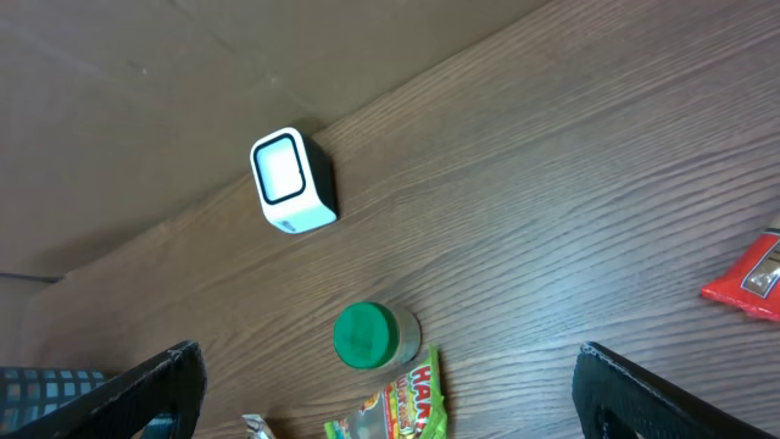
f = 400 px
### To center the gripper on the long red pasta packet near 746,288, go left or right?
The long red pasta packet near 746,288 lies to the gripper's right.

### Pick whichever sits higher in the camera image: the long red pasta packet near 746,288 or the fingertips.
In the camera image, the long red pasta packet near 746,288 appears higher than the fingertips.

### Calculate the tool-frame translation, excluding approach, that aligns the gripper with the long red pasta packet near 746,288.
The alignment correction needed for the long red pasta packet near 746,288 in the end effector's frame is 28.2 cm to the right and 10.8 cm down.

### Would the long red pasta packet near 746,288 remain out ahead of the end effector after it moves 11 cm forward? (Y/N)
Y

